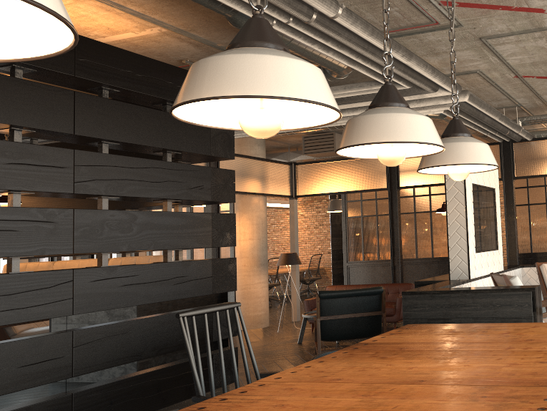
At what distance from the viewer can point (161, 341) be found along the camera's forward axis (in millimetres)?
4992

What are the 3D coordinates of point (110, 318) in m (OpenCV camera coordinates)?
(-1.04, 0.77, 4.74)

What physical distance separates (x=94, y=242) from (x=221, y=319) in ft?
4.42

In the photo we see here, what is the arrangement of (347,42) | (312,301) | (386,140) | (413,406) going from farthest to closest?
(312,301)
(347,42)
(386,140)
(413,406)

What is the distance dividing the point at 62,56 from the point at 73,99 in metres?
0.28

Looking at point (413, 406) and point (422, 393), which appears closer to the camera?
point (413, 406)

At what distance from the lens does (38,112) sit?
4.36 m

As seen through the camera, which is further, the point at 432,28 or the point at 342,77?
the point at 342,77

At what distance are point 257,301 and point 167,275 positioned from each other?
17.5 feet

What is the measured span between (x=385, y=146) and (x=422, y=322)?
341cm

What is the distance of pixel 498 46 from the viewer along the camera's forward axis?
5.38 meters

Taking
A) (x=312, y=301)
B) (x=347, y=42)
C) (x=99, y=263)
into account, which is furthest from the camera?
(x=312, y=301)

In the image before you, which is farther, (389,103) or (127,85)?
(127,85)

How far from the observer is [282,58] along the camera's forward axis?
1.30 meters

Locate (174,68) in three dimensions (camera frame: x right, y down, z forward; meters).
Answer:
(-0.74, -1.09, 5.24)

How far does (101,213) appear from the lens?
4.66 m

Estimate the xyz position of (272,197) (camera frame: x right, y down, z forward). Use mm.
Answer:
(-12, -205, 17155)

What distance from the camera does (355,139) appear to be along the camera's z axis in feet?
6.08

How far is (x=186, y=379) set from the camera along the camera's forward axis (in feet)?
16.9

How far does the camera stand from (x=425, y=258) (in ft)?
34.5

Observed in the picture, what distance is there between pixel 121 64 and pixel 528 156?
5969 mm

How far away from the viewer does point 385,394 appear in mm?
1855

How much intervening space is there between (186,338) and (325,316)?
4.07m
